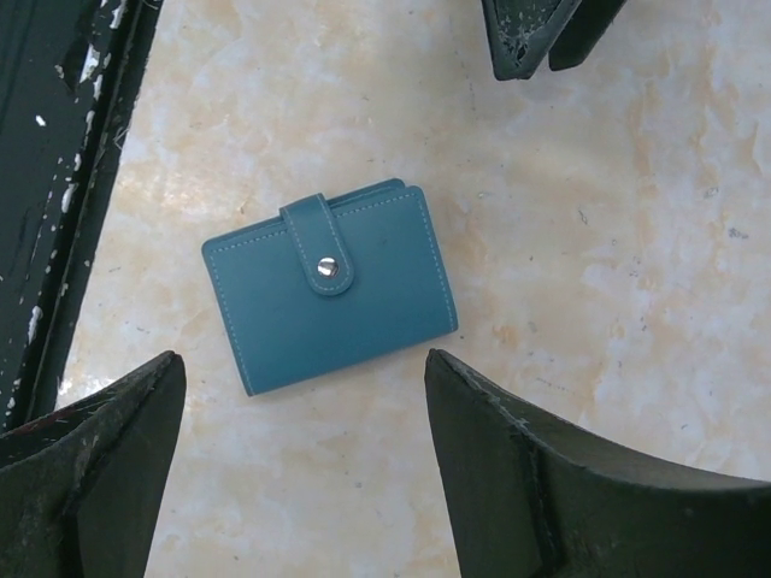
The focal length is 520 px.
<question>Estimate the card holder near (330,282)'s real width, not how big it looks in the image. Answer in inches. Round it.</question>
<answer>Around 4 in</answer>
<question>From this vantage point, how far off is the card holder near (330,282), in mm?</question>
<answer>Around 234 mm</answer>
